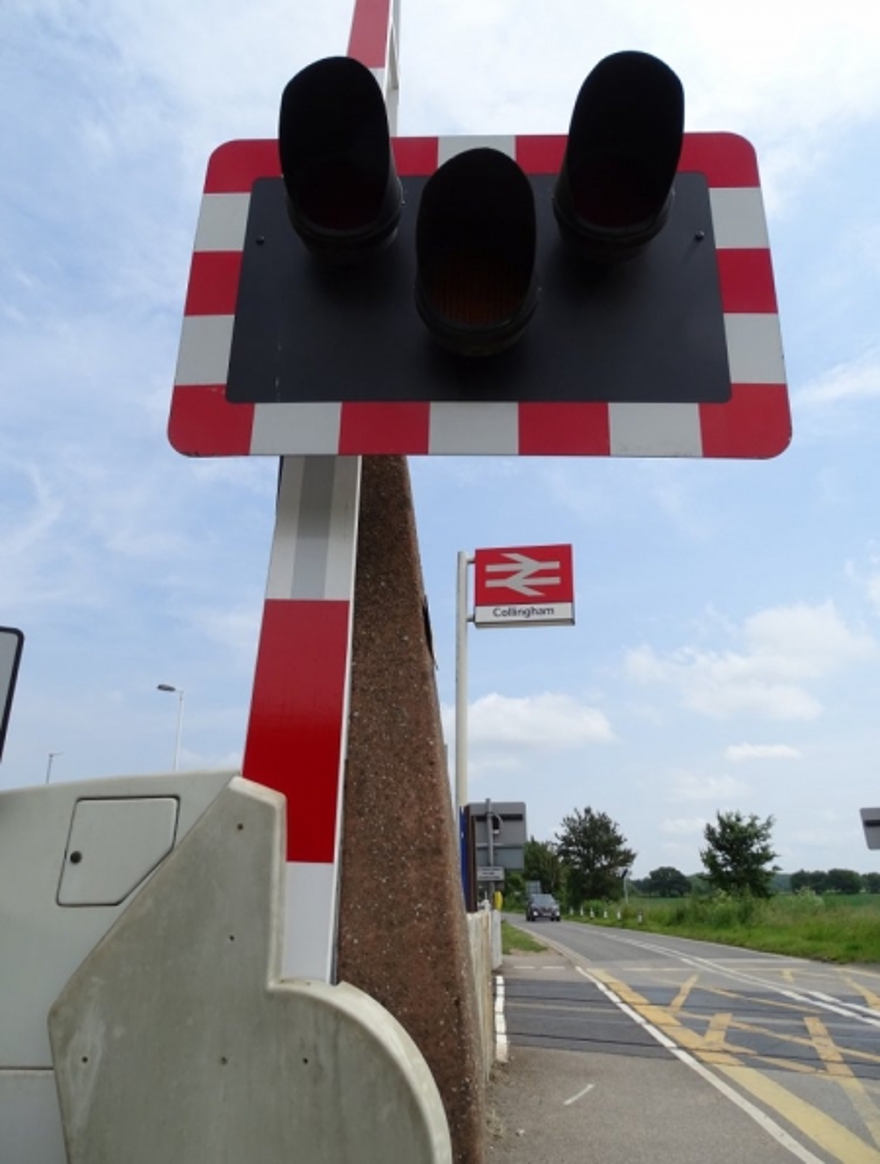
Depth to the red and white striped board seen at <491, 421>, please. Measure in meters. About 2.144 m.
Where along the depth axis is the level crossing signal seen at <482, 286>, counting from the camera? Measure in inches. About 86.0 in.
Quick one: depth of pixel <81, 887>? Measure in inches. About 65.9 in.
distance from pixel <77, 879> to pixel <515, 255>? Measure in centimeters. About 136.5 cm.
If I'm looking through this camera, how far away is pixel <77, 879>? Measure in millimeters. About 1679 mm.
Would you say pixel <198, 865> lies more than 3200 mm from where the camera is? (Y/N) N.
